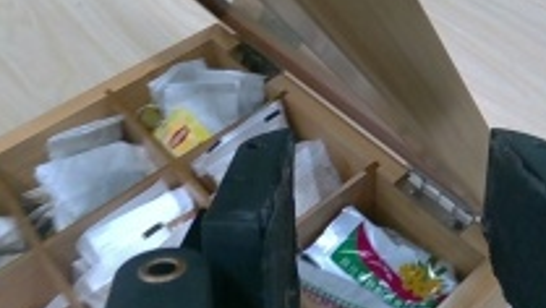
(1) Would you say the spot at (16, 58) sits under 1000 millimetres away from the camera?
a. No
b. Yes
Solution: b.
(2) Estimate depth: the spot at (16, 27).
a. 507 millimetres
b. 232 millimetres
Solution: a.
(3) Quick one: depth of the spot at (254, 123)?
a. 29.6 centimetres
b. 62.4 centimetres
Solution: a.
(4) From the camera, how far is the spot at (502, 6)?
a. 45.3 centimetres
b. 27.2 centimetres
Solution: a.
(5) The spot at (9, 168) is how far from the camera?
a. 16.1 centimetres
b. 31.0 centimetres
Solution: b.
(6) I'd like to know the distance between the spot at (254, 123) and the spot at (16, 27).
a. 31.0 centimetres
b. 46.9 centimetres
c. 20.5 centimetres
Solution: a.
